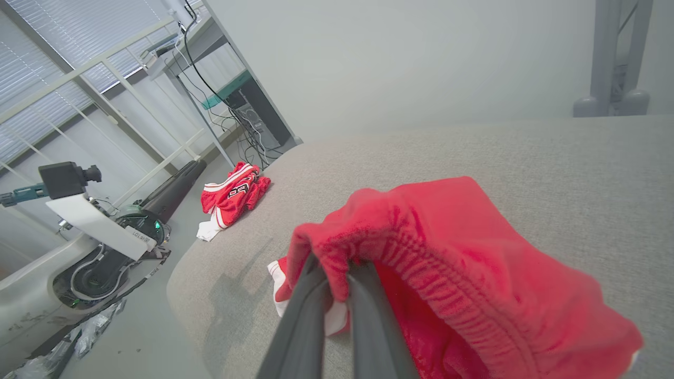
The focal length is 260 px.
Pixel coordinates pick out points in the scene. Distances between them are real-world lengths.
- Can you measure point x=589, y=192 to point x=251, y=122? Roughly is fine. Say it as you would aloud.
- One thousand seven hundred twenty-five millimetres
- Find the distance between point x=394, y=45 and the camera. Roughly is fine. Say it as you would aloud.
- Six hundred thirty millimetres
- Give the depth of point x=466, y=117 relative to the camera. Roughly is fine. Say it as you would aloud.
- Six hundred sixty-three millimetres
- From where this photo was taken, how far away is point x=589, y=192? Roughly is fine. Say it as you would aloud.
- Two hundred twenty-seven millimetres
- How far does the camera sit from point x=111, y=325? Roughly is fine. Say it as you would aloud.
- One thousand four hundred thirty-six millimetres
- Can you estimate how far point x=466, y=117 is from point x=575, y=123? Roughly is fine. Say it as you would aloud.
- Three hundred eighty-six millimetres
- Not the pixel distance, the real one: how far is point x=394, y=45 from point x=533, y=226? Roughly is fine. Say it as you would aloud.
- Five hundred eighty-two millimetres
